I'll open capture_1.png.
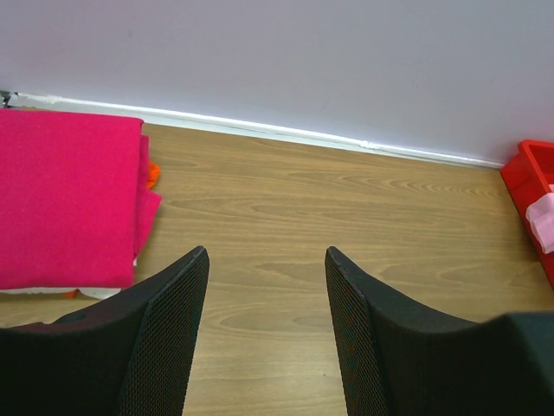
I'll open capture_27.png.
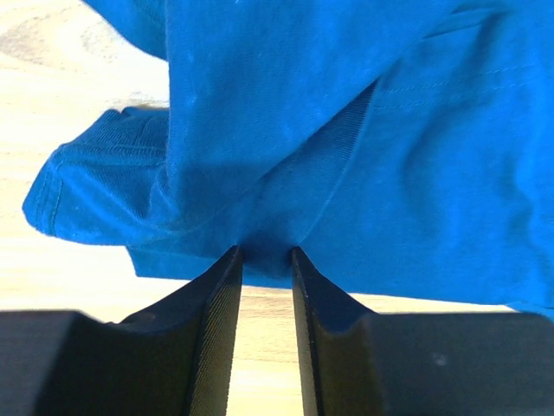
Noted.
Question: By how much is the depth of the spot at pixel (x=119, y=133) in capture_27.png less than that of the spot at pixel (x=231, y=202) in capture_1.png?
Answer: 39.1 cm

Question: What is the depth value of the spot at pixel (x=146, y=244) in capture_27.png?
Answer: 15.2 cm

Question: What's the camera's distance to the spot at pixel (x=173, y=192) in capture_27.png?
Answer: 9.9 cm

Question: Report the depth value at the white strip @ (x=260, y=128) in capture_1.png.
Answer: 59.7 cm

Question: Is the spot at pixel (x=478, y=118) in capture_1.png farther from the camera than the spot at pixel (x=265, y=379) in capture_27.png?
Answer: yep

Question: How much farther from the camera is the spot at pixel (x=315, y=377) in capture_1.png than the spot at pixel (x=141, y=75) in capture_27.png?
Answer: 28.2 cm

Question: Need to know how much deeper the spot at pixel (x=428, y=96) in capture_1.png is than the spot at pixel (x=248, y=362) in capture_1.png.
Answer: 15.0 cm

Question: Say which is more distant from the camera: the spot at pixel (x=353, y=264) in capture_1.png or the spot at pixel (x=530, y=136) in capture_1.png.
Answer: the spot at pixel (x=530, y=136) in capture_1.png

